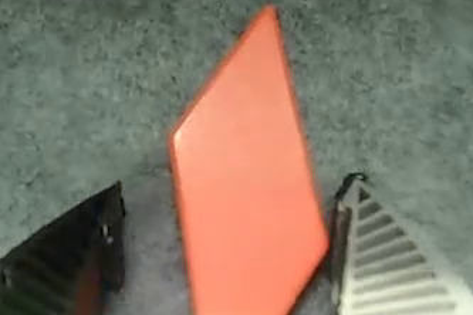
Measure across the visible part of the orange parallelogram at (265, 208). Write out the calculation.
Actual size ≈ 2.2 cm
Endpoints: (181, 221), (317, 201)
Size in the image = √((317 - 181)² + (221 - 201)²) = 137 px
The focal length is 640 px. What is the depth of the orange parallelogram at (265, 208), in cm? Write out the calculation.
Depth = focal length × actual size / size in the image = 640 × 2.2 / 137 = 10.3 cm
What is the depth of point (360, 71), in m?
0.115
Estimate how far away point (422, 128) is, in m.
0.112
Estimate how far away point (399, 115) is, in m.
0.113
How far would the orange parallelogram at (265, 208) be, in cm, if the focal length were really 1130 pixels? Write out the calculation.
Depth = focal length × actual size / size in the image = 1130 × 2.2 / 137 = 18.1 cm
